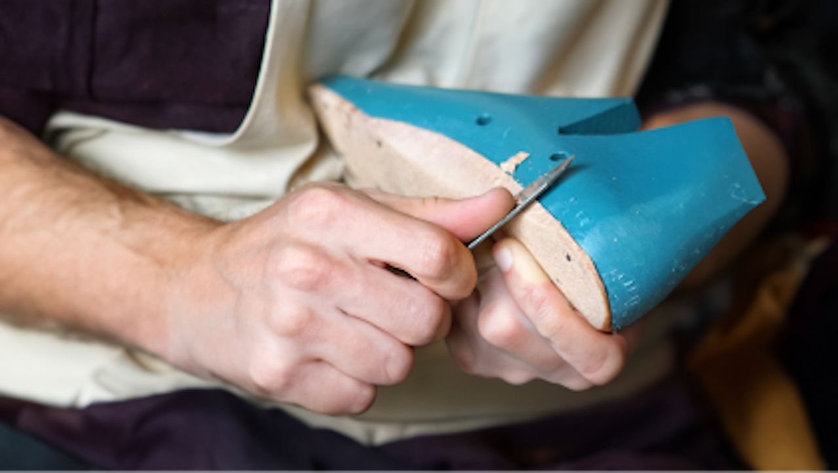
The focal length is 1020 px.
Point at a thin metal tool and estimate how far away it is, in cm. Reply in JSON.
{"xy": [526, 197], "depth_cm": 43.5}
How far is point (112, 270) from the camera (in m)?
0.511
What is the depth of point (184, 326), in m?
0.492
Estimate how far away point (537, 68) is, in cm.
58.3
